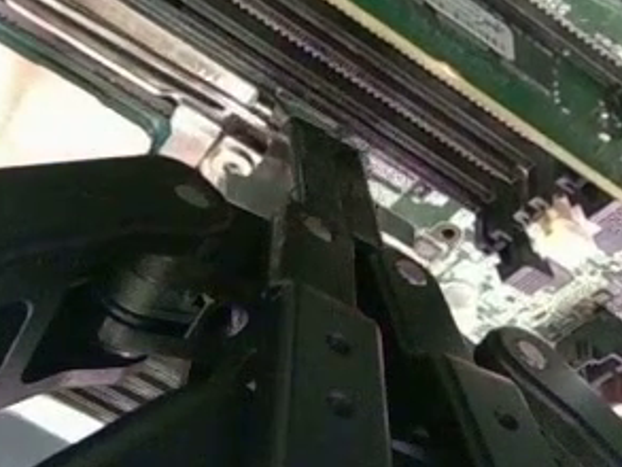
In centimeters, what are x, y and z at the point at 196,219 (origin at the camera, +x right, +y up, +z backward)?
(-1.5, 0.2, -10.7)

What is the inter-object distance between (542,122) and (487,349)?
33 mm

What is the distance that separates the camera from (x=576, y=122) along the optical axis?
0.409 feet

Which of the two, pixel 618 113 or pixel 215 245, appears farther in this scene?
pixel 618 113

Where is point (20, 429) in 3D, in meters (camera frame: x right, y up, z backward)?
(-0.082, -0.056, -0.233)

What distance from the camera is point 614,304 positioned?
0.181 m

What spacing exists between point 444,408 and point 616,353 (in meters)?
0.095

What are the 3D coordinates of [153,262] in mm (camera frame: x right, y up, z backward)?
(-20, -4, -104)

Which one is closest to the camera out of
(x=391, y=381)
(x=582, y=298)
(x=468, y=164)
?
(x=391, y=381)

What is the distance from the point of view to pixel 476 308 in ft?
0.613

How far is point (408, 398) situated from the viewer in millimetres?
105

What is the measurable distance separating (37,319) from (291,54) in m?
0.074

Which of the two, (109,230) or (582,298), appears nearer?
(109,230)

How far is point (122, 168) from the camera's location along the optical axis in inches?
4.19

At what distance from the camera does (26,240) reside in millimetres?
87

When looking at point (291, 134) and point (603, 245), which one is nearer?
point (291, 134)

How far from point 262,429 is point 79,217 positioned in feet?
0.111

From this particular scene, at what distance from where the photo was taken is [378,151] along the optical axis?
0.162 m

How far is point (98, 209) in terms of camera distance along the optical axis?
9.8 centimetres

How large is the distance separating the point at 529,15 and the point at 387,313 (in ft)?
0.184

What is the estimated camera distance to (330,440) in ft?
0.254

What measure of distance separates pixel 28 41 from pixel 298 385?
0.330 ft

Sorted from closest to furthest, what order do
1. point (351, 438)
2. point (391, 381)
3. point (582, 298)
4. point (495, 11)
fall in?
point (351, 438) → point (391, 381) → point (495, 11) → point (582, 298)
